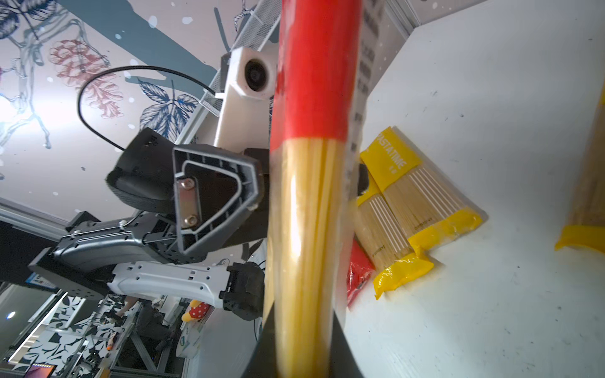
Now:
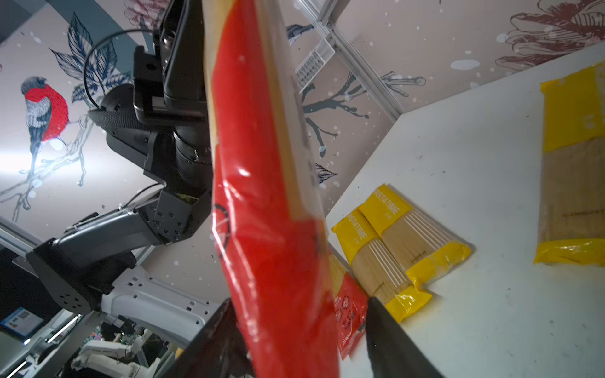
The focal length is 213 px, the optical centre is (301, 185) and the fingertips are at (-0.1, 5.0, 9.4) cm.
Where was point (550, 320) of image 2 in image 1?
[558, 306]
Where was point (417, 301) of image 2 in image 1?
[417, 268]
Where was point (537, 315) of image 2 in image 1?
[545, 300]
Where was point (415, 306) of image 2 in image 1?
[415, 273]
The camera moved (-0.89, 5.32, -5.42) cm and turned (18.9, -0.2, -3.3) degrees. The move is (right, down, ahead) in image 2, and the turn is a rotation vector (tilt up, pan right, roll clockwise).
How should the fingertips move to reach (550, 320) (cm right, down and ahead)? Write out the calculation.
Same point in image 1: (558, 306)
Lens distortion: small
Corrected for the turn = (558, 306) rotated by (-18.9, 0.2, 3.3) degrees = (634, 450)
Shift in y = 450 - 320 = 130 px
Pixels from centre = 450 - 185 = 265 px
Depth = (focal length * move down - pixels from centre * move ahead) / shift = (213 * 5.32 - 265 * (-5.42)) / 130 = (1133.16 - (-1436.3)) / 130 = 2569.46 / 130 = 19.8 cm
Right of the camera: about 23.2 cm
Down from the camera: about 11.7 cm
Offset = (right, down, depth) - fingertips = (23.2, 11.7, 19.8) - (-0.1, 5.0, 9.4) = (23.3, 6.7, 10.4) cm
Would the fingertips close on that exact spot? no
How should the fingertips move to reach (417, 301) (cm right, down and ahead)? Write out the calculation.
Same point in image 1: (417, 268)
Lens distortion: small
Corrected for the turn = (417, 268) rotated by (-18.9, 0.2, 3.3) degrees = (436, 374)
Shift in y = 374 - 301 = 73 px
Pixels from centre = 374 - 185 = 189 px
Depth = (focal length * move down - pixels from centre * move ahead) / shift = (213 * 5.32 - 189 * (-5.42)) / 73 = (1133.16 - (-1024.38)) / 73 = 2157.54 / 73 = 29.6 cm
Right of the camera: about 16.1 cm
Down from the camera: about 15.2 cm
Offset = (right, down, depth) - fingertips = (16.1, 15.2, 29.6) - (-0.1, 5.0, 9.4) = (16.2, 10.2, 20.2) cm
Would the fingertips close on that exact spot? no
